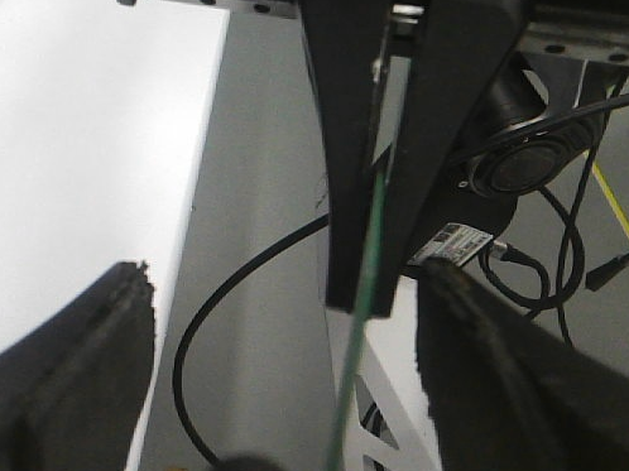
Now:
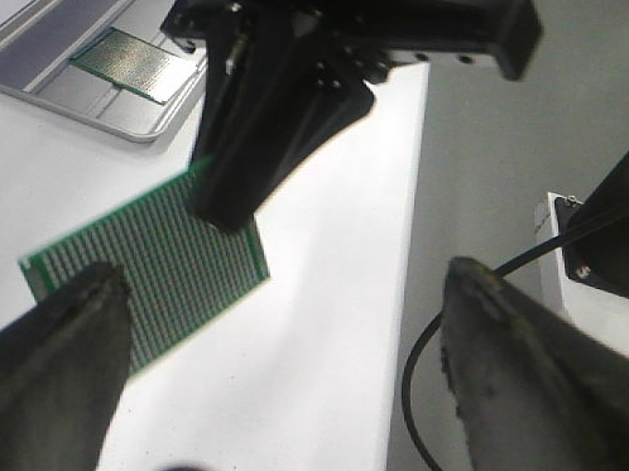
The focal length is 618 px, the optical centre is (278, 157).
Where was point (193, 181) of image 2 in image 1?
moved
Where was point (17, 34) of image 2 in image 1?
out of view
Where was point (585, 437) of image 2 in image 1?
on the gripper
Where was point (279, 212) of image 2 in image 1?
[37, 183]
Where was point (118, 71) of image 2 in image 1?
out of view
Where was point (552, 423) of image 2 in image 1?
on the gripper
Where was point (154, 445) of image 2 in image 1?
out of view
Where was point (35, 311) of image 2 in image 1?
on the gripper
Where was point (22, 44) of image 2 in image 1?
out of view
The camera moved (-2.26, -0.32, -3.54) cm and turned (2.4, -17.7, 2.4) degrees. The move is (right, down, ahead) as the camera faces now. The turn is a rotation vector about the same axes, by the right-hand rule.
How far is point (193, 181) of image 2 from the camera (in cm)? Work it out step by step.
Match in image 1: it moved, so can't triangulate
Depth by eye ≈ 20.5 cm
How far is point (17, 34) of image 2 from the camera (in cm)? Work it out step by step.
Match in image 1: out of view, so can't triangulate
Depth by eye ≈ 46.5 cm
